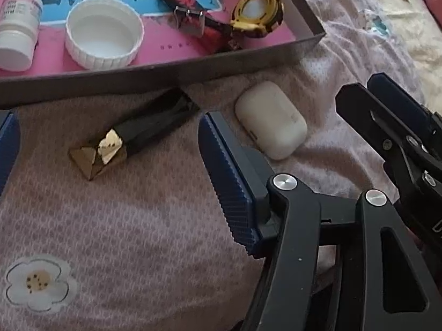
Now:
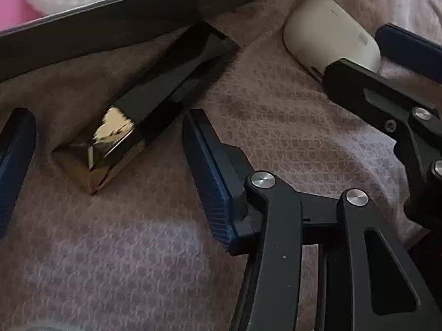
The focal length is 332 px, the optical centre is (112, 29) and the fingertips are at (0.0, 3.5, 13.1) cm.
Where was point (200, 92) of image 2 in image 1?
[167, 132]
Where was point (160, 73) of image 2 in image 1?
[144, 115]
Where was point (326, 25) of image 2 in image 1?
[265, 105]
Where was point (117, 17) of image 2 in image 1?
[124, 77]
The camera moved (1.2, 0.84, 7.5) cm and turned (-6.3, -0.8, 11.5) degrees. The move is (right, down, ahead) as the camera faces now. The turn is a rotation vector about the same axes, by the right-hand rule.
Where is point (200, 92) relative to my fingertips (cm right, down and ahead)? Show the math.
In image 1: (167, 132)
Lens distortion: too large to triangulate
Depth by eye ~ 12.7 cm
Right of the camera ~ 3.5 cm
Down from the camera ~ 2.5 cm
Offset = (right, down, depth) - fingertips = (3.5, 2.5, 12.7) - (0.0, 3.5, 13.1) = (3.5, -1.0, -0.4) cm
Between the fingers? maybe
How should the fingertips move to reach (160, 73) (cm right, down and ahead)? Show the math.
In image 1: (144, 115)
Lens distortion: small
Without the rotation = (144, 115) rotated by (6.3, 0.8, -11.5) degrees = (161, 69)
Parallax in y = 69 - 73 = -4 px, too small to triangulate
Depth by eye ~ 12.5 cm
Right of the camera = (x - centre x) * depth / focal length = (160 - 112) * 12.5 / 332 = 1.8 cm
Down from the camera = (y - centre y) * depth / focal length = (73 - 29) * 12.5 / 332 = 1.7 cm
Offset = (right, down, depth) - fingertips = (1.8, 1.7, 12.5) - (0.0, 3.5, 13.1) = (1.8, -1.8, -0.6) cm
Between the fingers? no
